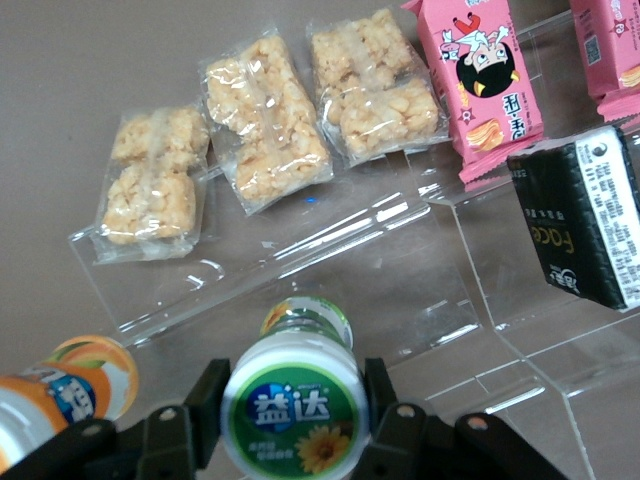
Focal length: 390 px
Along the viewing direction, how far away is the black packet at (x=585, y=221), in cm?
about 15.7 centimetres
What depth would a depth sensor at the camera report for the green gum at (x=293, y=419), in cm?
about 13.4 centimetres
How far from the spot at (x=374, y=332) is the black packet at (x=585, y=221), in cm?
about 18.1 centimetres
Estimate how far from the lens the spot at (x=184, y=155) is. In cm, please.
about 25.9 centimetres
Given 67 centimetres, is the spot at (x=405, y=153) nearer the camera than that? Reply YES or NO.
YES
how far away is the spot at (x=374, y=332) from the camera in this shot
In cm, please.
about 30.4 centimetres
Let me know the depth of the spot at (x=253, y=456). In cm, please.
about 13.5 centimetres
